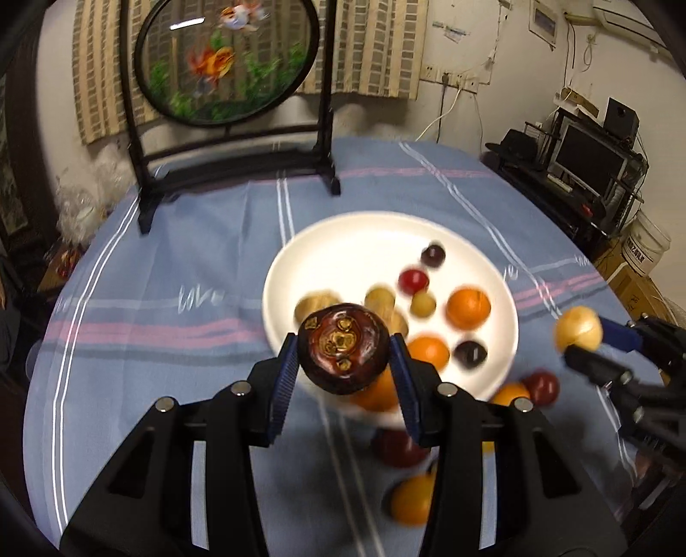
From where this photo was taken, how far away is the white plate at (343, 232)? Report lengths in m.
The camera is 0.320 m from the white plate at (343, 232).

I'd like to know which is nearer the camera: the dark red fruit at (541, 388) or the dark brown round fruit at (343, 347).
I'd say the dark brown round fruit.

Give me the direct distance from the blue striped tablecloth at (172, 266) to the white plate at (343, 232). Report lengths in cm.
Roughly 22.5 cm in a straight line.

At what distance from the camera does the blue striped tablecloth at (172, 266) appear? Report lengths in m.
About 0.286 m from the camera.

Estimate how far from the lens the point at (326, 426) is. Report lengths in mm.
183 mm.

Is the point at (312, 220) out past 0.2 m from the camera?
Yep

